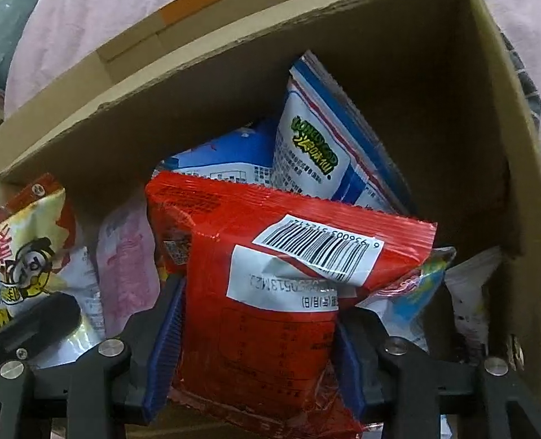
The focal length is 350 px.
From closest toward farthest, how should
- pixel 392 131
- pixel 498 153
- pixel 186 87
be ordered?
1. pixel 498 153
2. pixel 186 87
3. pixel 392 131

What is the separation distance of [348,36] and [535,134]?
0.250 ft

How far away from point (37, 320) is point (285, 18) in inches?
6.05

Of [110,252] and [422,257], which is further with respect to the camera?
[110,252]

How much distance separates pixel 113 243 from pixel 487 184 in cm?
23.9

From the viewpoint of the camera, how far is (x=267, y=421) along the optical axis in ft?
0.35

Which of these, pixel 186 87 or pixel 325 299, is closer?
pixel 325 299

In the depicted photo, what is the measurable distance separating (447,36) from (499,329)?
0.14 meters

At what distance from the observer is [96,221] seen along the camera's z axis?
0.26 meters

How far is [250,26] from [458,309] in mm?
152

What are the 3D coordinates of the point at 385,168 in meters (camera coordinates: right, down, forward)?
(0.052, -0.023, 0.151)

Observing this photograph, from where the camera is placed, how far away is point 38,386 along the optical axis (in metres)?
0.06

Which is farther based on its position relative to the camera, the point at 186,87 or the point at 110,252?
the point at 110,252

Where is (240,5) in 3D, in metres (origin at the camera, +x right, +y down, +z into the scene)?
(-0.024, -0.178, 0.251)

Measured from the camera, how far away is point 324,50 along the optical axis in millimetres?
124

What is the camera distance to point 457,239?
0.567 ft

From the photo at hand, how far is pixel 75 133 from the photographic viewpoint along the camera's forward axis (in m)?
0.15

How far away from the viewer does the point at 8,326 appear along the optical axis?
108 mm

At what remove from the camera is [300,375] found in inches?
3.86

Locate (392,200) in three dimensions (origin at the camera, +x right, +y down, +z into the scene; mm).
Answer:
(57, -8, 156)

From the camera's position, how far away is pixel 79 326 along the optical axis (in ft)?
0.45

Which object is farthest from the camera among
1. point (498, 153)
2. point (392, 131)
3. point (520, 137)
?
point (392, 131)

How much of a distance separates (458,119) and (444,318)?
0.10 metres
